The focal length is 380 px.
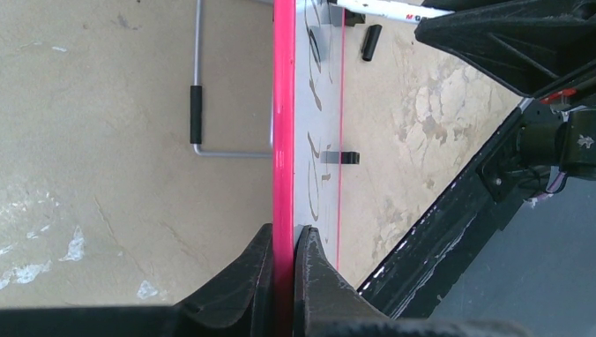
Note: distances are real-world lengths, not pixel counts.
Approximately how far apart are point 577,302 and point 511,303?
20.2 cm

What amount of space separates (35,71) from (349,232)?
1.098ft

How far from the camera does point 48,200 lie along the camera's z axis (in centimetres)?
30.4

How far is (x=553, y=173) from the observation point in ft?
1.904

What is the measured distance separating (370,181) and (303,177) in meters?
0.333

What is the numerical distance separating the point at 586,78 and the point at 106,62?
334 mm

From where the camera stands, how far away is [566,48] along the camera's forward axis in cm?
19.0

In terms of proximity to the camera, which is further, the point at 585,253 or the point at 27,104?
the point at 585,253

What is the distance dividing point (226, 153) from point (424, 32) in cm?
21.5

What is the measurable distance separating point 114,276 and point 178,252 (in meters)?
0.056

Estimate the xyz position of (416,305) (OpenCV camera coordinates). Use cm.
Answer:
(15.6, 17.9, 48.8)

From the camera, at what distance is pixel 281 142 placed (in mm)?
107

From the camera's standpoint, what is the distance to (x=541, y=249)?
2.005 feet

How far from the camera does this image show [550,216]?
2.015 feet

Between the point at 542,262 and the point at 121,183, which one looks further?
the point at 542,262

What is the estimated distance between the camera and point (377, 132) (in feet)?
1.463

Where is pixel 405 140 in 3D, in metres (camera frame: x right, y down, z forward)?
(0.133, -0.034, 0.466)

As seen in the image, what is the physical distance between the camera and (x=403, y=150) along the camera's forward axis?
466 millimetres

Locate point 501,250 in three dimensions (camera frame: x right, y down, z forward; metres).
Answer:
(0.309, 0.125, 0.562)

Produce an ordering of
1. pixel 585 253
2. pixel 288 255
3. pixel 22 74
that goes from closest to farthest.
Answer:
pixel 288 255, pixel 22 74, pixel 585 253

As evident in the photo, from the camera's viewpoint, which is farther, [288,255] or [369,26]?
[369,26]

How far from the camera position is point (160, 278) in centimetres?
34.8

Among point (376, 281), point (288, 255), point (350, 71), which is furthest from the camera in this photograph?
point (376, 281)
